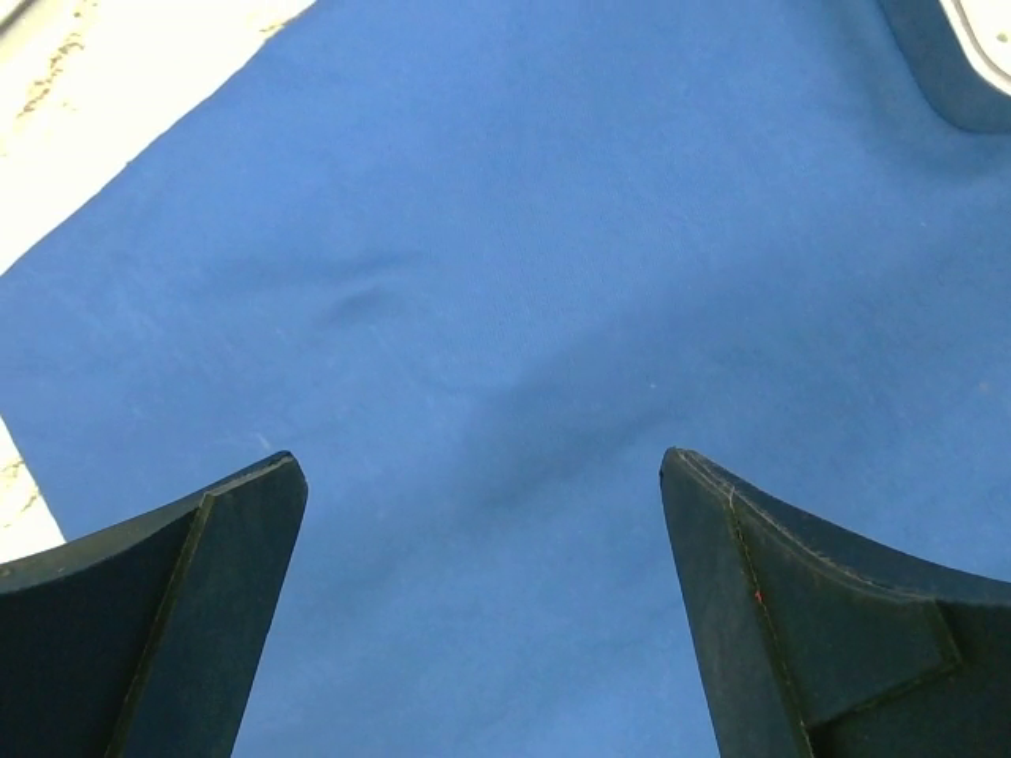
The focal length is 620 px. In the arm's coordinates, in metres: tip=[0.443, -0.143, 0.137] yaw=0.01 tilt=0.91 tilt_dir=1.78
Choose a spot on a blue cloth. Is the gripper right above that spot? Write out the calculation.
Blue cloth: at (476, 253)
Going straight down, the gripper lands at: (557, 434)
Gap right in the image ~ -0.035 m
Gap up in the image ~ 0.076 m
Image right, in the arm's axes = (cos(yaw), sin(yaw)) = (cos(0.01), sin(0.01)) = (1.000, 0.010)
Image up, in the arm's axes = (-sin(yaw), cos(yaw)) = (-0.010, 1.000)
Move = gap right * image right + gap up * image up = -0.035 * (1.000, 0.010) + 0.076 * (-0.010, 1.000) = (-0.036, 0.076) m
Target = tip + move = (0.443, -0.143) + (-0.036, 0.076) = (0.407, -0.067) m
Length of the move = sqrt((-0.036)**2 + 0.076**2) = 0.084 m
Lined up (within 0.02 m)? 0.084 >= 0.02, so no
